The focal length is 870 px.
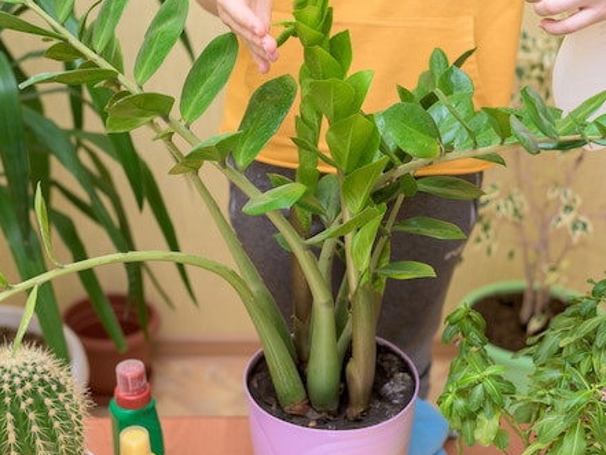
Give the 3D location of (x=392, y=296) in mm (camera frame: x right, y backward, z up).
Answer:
(121, -1174, -93)

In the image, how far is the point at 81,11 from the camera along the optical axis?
73.1 inches

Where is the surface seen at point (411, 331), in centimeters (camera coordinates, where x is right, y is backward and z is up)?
(15, -123, -15)

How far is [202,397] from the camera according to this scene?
7.14ft

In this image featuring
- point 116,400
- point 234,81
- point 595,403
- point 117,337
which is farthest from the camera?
point 117,337

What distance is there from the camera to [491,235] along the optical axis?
77.9 inches

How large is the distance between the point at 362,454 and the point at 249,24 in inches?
16.2

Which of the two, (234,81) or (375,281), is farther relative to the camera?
(234,81)

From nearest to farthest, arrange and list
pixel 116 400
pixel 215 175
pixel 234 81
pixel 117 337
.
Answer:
1. pixel 116 400
2. pixel 234 81
3. pixel 117 337
4. pixel 215 175

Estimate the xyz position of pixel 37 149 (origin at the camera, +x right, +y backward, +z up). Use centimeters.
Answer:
(-45, -149, 13)

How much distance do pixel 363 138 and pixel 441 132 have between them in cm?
8

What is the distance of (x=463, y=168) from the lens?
3.52ft

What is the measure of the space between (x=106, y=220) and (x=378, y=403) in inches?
29.5

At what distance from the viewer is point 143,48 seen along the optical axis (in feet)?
2.56

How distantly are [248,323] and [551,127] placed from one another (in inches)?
66.0

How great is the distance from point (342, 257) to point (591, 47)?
35 cm

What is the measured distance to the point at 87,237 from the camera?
2119 millimetres

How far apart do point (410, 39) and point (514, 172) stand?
1.08 metres

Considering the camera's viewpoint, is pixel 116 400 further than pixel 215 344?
No

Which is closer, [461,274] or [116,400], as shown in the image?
[116,400]

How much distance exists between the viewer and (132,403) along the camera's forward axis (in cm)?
92

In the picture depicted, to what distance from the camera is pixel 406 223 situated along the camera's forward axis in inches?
32.5

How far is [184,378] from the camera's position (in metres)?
2.25
